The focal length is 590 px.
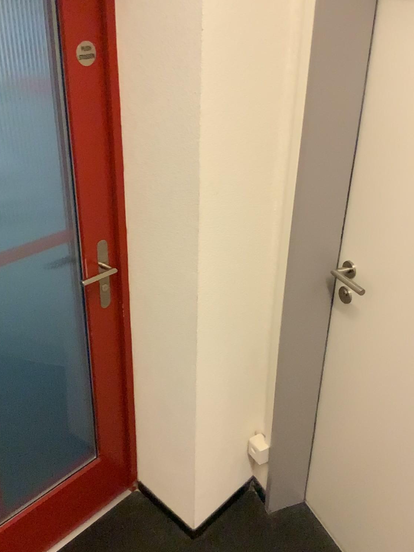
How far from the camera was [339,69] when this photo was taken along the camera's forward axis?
145 centimetres

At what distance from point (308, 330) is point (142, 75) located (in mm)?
913

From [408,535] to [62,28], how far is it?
1640 millimetres

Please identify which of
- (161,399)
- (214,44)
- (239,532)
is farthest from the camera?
(239,532)

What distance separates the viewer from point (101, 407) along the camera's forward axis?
6.60 feet

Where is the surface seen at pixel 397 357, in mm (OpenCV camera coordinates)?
(506, 218, 1590)

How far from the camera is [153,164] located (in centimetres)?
154

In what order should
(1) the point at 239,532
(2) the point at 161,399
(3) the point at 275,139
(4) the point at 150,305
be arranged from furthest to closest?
(1) the point at 239,532, (2) the point at 161,399, (4) the point at 150,305, (3) the point at 275,139

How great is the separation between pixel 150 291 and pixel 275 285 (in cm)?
39

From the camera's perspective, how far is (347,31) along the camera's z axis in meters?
1.40

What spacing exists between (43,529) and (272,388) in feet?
2.96

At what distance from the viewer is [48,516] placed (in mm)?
1967

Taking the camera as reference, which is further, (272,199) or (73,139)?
(272,199)

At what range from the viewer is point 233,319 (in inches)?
70.1

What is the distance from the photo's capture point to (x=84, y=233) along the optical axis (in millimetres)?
1706

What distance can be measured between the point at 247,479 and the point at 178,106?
1.43 metres

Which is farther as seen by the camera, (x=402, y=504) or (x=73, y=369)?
(x=73, y=369)

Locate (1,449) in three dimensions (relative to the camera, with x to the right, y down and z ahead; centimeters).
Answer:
(-61, 52, 174)

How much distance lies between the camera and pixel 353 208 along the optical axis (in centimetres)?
165

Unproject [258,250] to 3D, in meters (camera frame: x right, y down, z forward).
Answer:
(0.15, -0.08, 1.74)

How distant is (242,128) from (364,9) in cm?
40

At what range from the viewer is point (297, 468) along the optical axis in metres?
2.13

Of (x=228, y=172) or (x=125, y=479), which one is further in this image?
(x=125, y=479)
